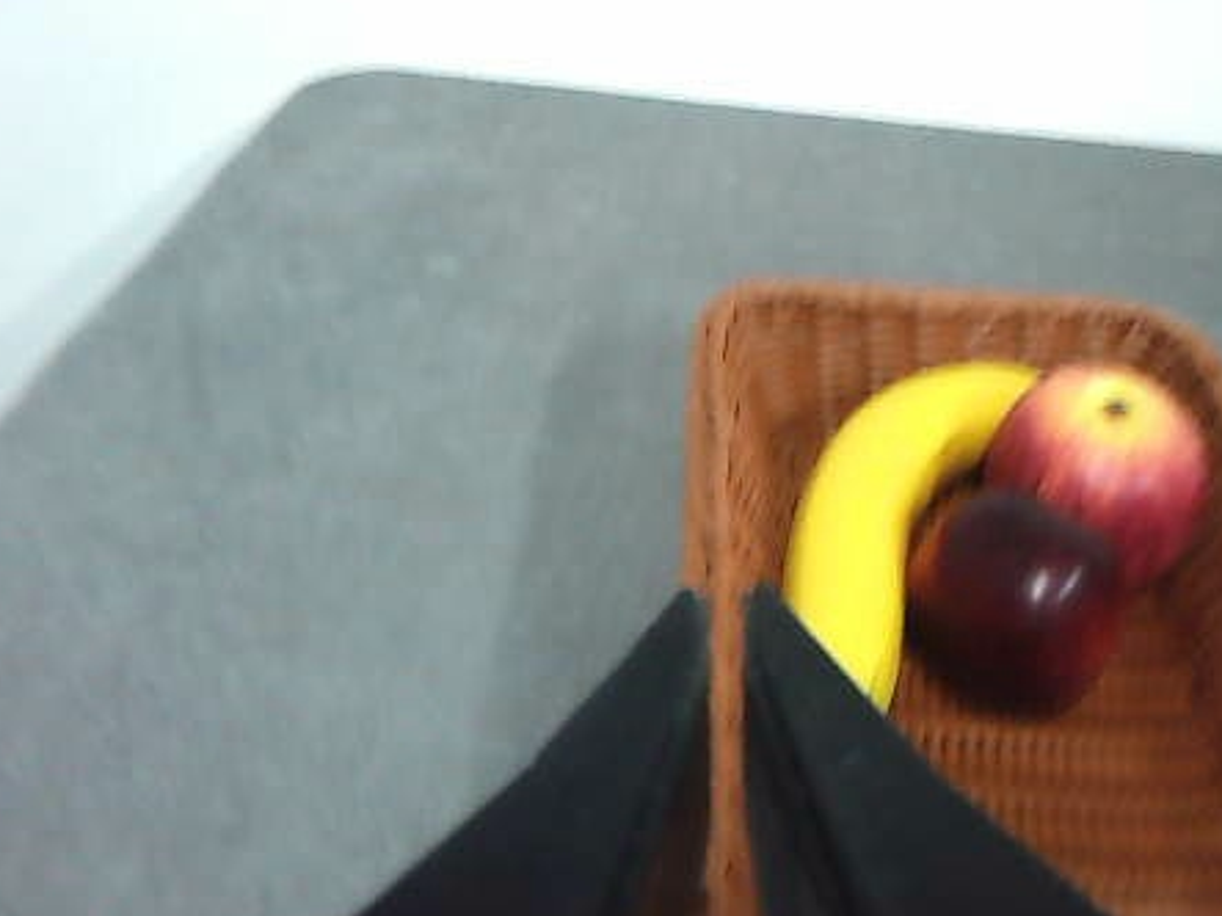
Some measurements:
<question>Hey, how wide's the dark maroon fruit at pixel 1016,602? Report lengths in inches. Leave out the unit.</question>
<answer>2.3</answer>
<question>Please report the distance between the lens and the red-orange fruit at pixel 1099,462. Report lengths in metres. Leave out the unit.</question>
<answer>0.390</answer>
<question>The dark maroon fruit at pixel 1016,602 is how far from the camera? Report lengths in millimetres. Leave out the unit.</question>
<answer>354</answer>
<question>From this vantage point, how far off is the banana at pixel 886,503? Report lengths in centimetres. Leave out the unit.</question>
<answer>40.0</answer>
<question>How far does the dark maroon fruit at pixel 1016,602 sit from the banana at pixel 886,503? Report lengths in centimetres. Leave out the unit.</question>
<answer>5.9</answer>
